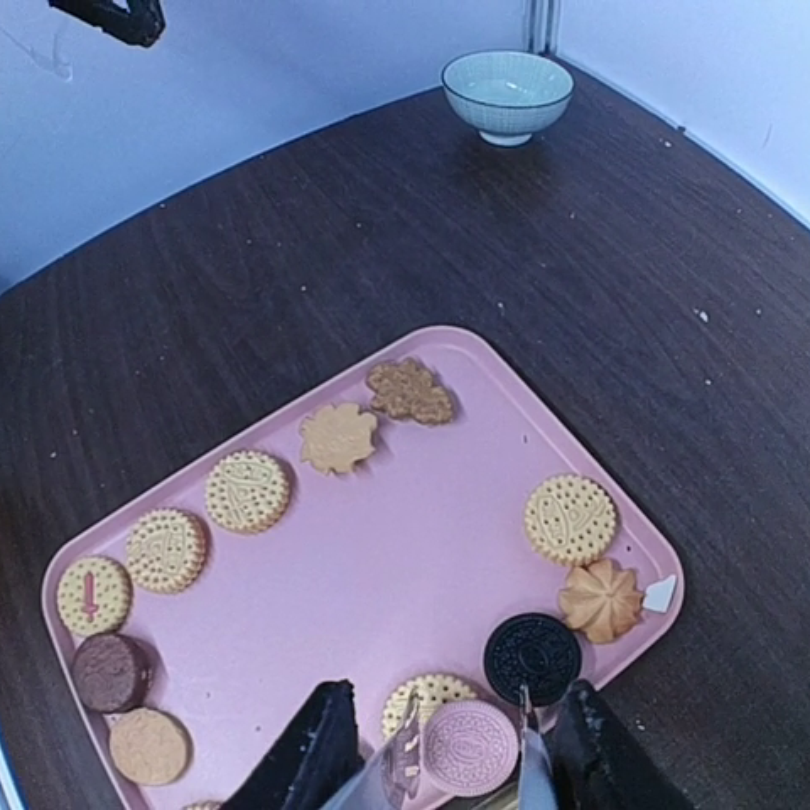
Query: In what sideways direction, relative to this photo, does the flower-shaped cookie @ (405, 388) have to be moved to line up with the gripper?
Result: right
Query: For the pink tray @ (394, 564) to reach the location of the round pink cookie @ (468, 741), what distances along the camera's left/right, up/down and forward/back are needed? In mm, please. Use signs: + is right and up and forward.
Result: (+36, -71, -54)
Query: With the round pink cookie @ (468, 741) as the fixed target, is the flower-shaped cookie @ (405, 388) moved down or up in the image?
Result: down
